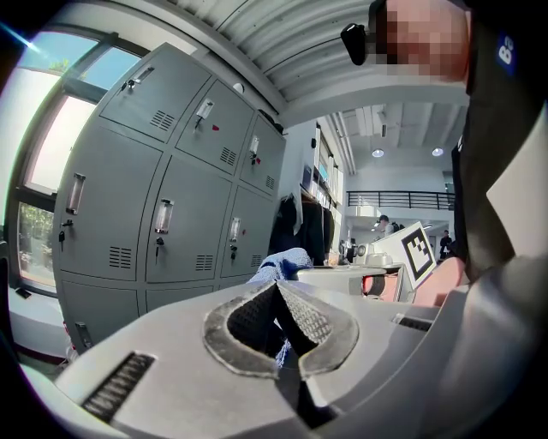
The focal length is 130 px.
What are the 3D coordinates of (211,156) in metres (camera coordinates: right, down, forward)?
(-0.249, -0.245, 0.453)

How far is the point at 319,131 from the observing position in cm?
380.6

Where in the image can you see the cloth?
[286,259]

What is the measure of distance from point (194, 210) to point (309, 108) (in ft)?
5.575

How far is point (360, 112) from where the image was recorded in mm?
3427

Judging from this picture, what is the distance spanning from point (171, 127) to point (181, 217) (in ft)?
1.043

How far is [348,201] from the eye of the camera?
6.208 metres

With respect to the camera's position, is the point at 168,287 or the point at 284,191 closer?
the point at 168,287

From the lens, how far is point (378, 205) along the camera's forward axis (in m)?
5.361

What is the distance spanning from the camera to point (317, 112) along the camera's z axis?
1.285m

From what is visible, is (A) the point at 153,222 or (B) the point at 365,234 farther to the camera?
(B) the point at 365,234

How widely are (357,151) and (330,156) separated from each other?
1912 mm

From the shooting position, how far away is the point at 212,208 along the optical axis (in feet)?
1.566

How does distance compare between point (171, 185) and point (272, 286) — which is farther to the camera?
point (171, 185)

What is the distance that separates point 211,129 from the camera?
438mm

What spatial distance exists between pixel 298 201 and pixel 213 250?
3.423ft

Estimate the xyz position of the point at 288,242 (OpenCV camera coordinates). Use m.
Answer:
(0.138, 0.222, 1.184)

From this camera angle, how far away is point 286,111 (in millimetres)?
1406
